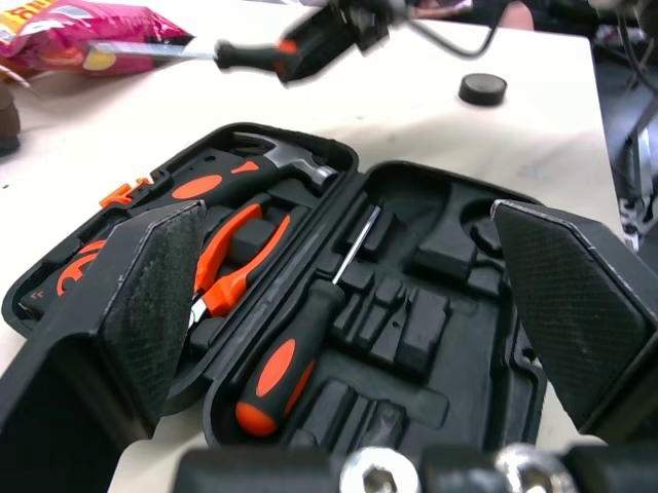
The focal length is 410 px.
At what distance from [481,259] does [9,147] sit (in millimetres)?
453

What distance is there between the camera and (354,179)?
1.017ft

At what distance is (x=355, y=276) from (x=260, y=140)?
0.17 m

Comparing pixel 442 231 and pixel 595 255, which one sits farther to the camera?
pixel 442 231

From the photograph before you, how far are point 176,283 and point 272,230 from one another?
0.672 feet

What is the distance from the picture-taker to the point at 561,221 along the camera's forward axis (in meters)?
0.08

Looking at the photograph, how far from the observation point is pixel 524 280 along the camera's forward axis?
8.7cm

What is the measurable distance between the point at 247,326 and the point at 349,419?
0.07 meters

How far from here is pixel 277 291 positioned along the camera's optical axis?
237 mm

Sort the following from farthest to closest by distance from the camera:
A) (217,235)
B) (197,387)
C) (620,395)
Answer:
(217,235), (197,387), (620,395)

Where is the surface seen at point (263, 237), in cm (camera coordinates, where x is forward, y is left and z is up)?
(27.7, 4.6, 0.5)

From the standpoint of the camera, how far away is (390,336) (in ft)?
0.76

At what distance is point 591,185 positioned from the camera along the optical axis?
35.9 cm

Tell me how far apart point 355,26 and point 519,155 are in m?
0.20

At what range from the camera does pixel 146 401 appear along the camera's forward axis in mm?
66

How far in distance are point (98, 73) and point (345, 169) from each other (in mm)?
365

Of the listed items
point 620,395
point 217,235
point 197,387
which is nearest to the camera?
point 620,395

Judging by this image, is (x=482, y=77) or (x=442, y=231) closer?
(x=442, y=231)

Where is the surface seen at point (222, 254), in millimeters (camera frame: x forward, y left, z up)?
(273, 73, -6)

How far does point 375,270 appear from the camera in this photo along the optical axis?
0.27 metres

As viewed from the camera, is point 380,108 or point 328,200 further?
point 380,108

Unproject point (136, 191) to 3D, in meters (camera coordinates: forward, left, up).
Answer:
(0.304, 0.147, 0.041)

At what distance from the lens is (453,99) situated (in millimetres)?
476
